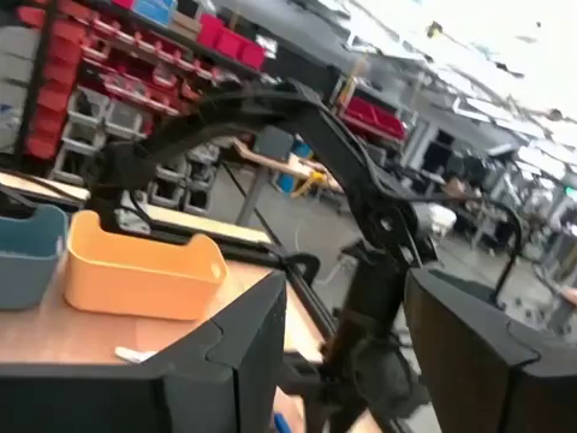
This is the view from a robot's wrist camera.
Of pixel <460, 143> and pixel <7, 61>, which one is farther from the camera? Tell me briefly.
Pixel <460, 143> is farther.
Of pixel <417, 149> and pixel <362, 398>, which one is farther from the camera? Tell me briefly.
Pixel <417, 149> is farther.
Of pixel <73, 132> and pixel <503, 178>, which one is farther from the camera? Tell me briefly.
Pixel <503, 178> is farther.
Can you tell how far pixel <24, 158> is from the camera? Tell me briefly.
The camera is 2.29m from pixel <24, 158>.
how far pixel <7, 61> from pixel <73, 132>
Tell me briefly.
Best guess: 0.56m.
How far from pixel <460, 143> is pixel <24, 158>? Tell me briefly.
Around 4.73m.
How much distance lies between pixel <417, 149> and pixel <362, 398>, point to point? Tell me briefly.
Roughly 5.13m.
